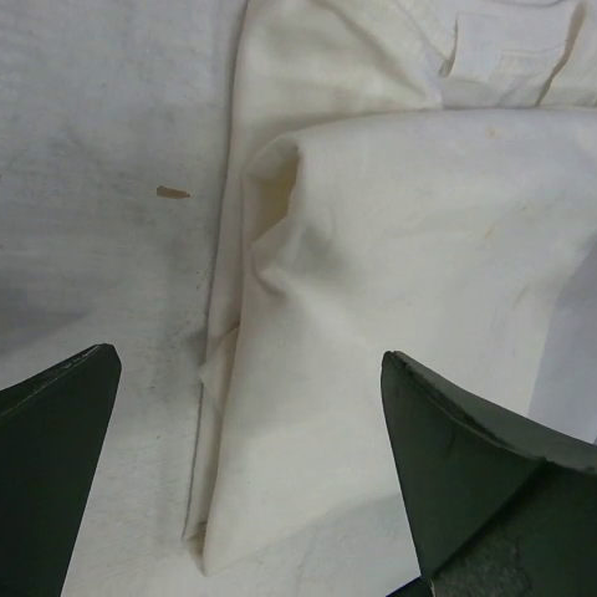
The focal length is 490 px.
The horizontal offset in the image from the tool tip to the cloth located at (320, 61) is 0.9 inches right.
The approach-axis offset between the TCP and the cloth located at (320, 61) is 3.8 inches.
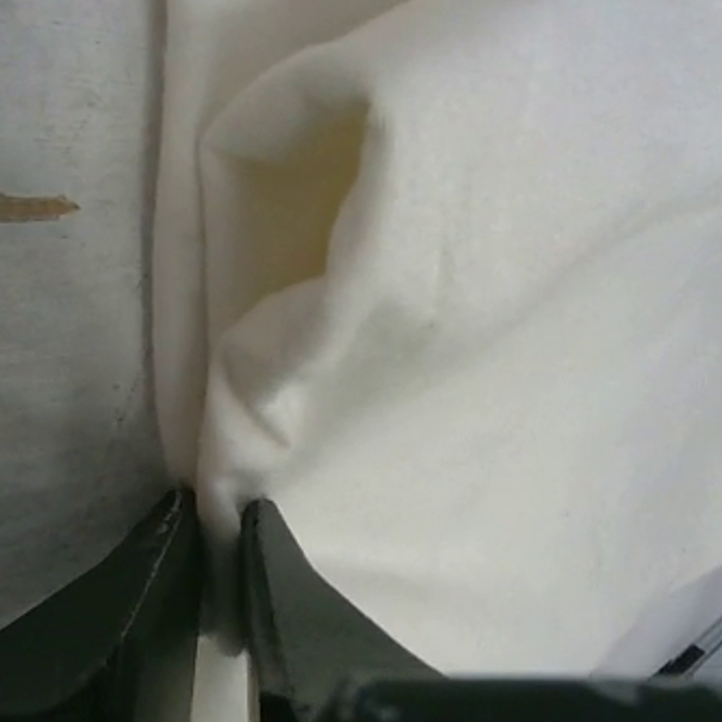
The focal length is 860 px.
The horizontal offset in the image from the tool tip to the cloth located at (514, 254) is 1.8 inches right.
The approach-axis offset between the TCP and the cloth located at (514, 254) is 0.8 inches.
